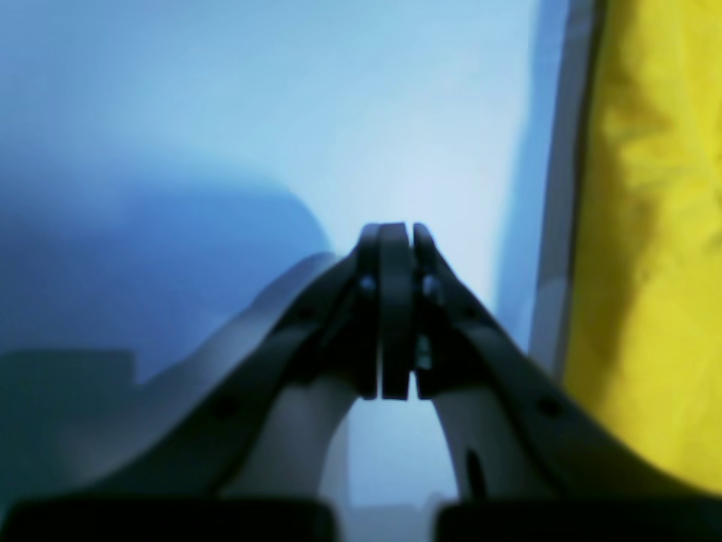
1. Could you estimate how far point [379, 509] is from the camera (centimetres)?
Looks like 13.8 cm.
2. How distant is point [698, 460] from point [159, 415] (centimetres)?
Just about 19.7 cm.
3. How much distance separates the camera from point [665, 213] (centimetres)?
13.2 cm, roughly.
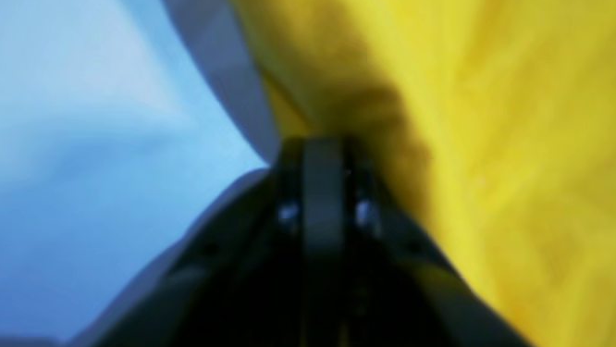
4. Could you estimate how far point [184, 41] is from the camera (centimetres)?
Looks like 12.0 cm.
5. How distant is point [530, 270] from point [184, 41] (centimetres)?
Just about 10.6 cm.
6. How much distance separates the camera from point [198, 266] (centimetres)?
8.2 cm, roughly.
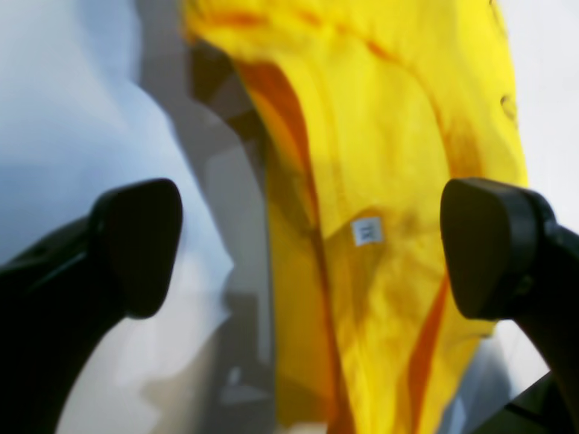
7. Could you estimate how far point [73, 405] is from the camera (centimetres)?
Looks like 11.8 cm.
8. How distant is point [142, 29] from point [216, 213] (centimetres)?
Just about 7.8 cm.
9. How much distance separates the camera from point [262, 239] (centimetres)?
15.2 cm, roughly.
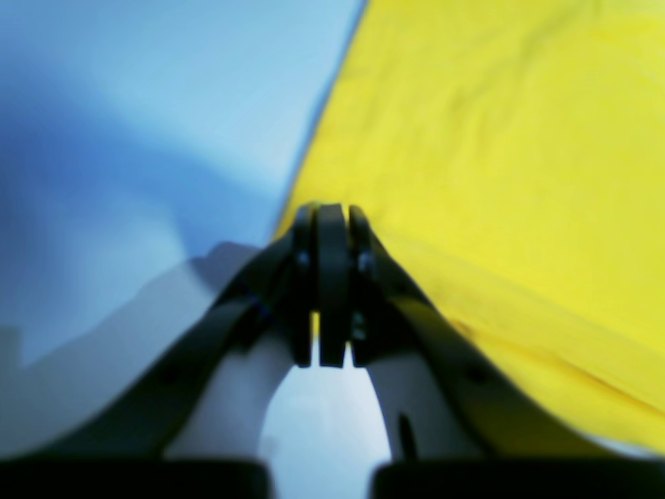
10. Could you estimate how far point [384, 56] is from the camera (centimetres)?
Looks like 20.8 cm.
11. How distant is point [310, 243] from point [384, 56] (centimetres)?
Just about 15.4 cm.
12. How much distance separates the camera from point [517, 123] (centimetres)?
23.3 cm, roughly.
